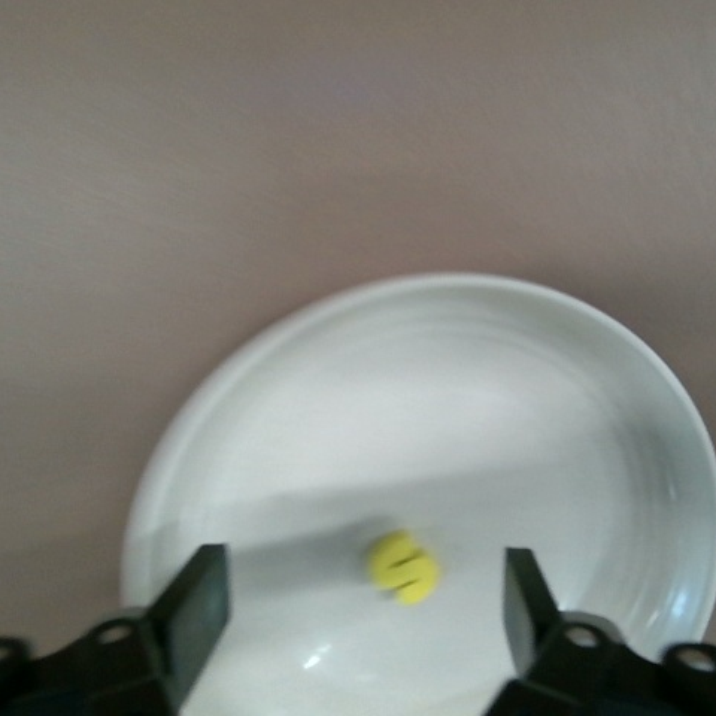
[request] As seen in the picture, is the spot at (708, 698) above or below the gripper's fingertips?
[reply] The spot at (708, 698) appears below the gripper's fingertips in the picture.
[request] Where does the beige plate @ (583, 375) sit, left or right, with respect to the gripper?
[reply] Right, as far as I can tell.
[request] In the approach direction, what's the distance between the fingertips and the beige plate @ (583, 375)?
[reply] Around 4 cm forward.
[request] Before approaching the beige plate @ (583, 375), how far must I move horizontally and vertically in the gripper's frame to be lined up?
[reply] Shift 7 cm right and 5 cm up.
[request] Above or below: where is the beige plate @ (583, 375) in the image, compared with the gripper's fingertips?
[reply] The beige plate @ (583, 375) appears above the gripper's fingertips in the image.
